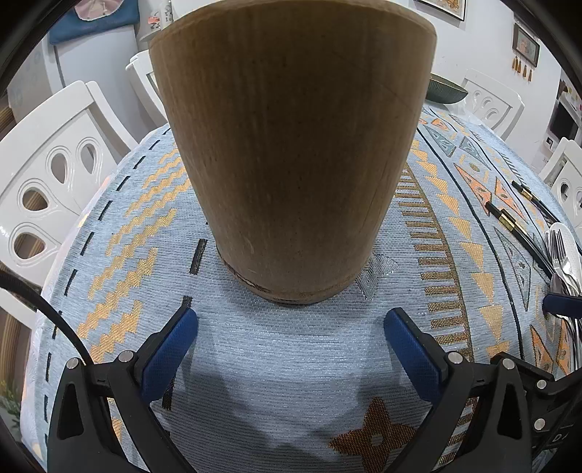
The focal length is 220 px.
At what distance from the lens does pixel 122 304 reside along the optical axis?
0.12 meters

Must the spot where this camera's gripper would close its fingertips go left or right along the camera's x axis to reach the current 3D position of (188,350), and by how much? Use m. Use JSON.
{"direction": "left", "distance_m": 0.053}

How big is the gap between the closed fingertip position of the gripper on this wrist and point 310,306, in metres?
0.02

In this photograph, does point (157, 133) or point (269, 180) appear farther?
point (157, 133)

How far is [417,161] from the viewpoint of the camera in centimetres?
20.2

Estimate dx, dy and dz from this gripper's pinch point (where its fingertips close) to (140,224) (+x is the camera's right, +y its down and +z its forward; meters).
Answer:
(-0.121, -0.050, 0.026)

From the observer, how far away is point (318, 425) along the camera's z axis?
0.08 meters

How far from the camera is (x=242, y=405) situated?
3.36 inches

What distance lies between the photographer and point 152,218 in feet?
0.52

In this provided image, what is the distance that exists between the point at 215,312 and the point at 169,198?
11.5 cm

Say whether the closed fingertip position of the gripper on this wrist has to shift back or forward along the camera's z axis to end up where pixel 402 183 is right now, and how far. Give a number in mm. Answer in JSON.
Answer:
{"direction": "forward", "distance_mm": 47}

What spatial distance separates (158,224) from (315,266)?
5.24 inches

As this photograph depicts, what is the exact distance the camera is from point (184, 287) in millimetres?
124

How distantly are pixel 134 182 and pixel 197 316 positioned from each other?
0.581 feet

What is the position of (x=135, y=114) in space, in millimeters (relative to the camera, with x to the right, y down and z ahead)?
(-324, -271, 334)

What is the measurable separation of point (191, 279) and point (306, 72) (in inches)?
4.93

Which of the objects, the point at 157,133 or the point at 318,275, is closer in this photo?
the point at 318,275

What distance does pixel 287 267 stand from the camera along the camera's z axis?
8.8cm

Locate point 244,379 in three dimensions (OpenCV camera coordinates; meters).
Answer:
(-0.021, 0.067, 0.094)

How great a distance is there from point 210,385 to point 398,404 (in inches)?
3.75

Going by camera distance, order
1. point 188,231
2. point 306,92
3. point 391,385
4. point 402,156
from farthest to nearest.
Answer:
1. point 188,231
2. point 391,385
3. point 402,156
4. point 306,92

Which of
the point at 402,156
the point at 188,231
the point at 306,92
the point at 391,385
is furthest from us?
the point at 188,231

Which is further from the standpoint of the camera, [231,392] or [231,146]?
[231,392]

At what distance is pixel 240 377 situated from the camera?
0.09 meters

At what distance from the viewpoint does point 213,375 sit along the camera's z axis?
0.09m

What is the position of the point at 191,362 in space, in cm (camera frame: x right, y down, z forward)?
(-5.1, 6.2, 9.7)

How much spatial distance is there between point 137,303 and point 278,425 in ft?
0.36
